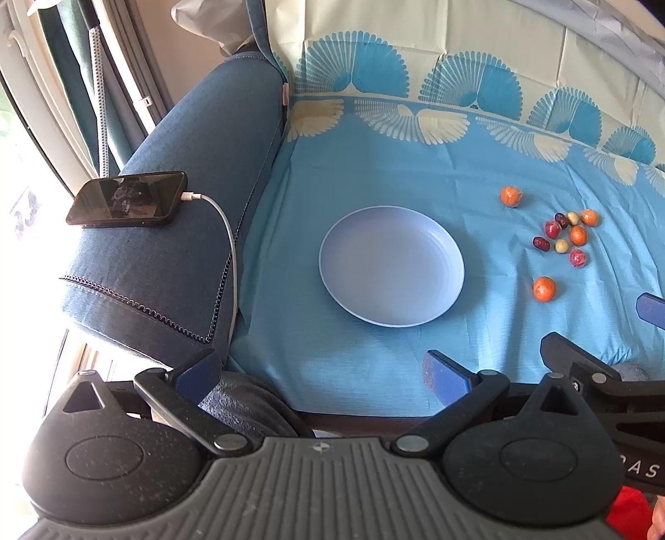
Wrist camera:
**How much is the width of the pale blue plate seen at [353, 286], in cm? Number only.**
19.4

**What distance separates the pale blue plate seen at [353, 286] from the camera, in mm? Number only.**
395

